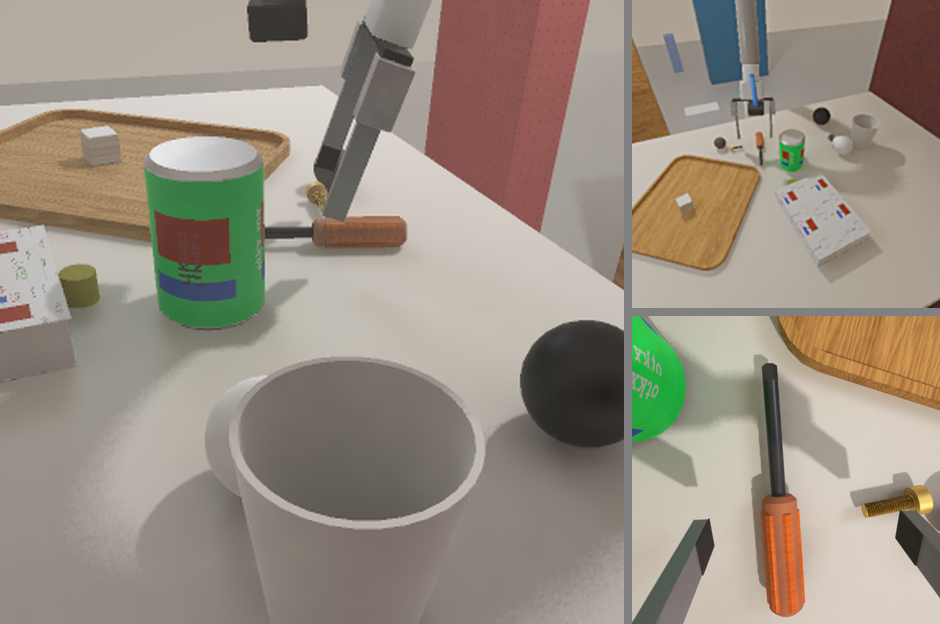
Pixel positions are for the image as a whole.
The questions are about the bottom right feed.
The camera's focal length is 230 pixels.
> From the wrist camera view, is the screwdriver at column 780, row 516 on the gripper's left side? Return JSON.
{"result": true}
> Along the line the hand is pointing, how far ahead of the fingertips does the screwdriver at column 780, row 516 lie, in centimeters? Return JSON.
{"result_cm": 1.9}
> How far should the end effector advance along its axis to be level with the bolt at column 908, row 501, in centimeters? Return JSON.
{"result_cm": 3.1}
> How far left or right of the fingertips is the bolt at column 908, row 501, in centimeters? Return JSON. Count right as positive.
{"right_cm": 7.1}
